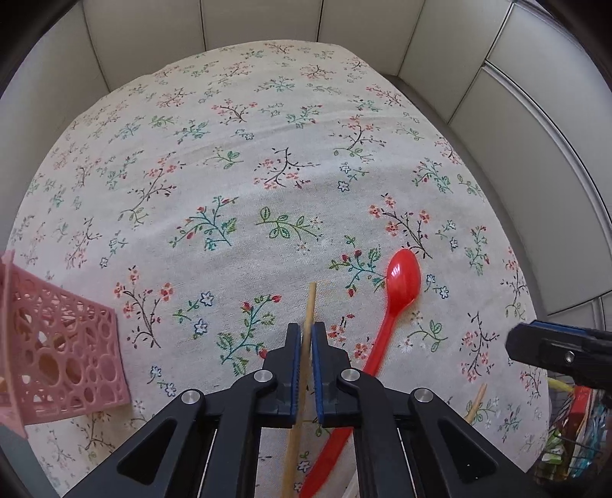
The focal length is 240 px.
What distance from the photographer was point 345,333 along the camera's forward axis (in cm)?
14.2

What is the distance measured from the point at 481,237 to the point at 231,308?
22.2cm

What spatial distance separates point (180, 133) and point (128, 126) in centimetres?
10.4

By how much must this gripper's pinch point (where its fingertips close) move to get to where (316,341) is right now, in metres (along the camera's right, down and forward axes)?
(0.004, -0.002, -0.026)

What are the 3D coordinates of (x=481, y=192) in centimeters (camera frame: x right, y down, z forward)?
(19.3, -8.5, 19.9)

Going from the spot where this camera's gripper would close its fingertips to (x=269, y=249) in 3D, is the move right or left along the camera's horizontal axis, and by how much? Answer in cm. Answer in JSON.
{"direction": "left", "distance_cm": 2.5}

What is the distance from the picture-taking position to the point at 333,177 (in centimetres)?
17.9

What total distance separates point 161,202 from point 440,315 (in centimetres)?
23.5

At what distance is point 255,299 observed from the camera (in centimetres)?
14.3

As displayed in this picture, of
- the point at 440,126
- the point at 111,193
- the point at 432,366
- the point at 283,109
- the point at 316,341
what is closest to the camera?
the point at 316,341

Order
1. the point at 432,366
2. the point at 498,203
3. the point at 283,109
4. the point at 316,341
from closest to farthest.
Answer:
the point at 316,341 < the point at 432,366 < the point at 283,109 < the point at 498,203

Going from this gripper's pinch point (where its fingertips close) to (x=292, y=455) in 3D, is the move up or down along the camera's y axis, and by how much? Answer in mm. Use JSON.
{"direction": "down", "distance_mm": 78}

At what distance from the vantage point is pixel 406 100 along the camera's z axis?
0.246m

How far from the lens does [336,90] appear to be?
23.7 centimetres

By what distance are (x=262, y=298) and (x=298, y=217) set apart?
0.063 meters

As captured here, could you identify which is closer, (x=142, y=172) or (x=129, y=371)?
(x=129, y=371)

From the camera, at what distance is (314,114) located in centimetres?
21.3

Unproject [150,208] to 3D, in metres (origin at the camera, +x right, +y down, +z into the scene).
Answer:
(-0.130, -0.050, 0.159)

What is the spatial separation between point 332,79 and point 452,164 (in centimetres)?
19.8

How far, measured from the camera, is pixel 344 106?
224 mm

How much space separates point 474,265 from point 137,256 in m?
0.273

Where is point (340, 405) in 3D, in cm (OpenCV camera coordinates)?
(1.1, 4.7, 7.1)

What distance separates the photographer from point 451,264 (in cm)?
16.5

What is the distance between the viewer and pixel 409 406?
0.217 feet

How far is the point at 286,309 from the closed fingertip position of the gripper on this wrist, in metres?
0.020

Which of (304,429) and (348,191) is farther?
(348,191)
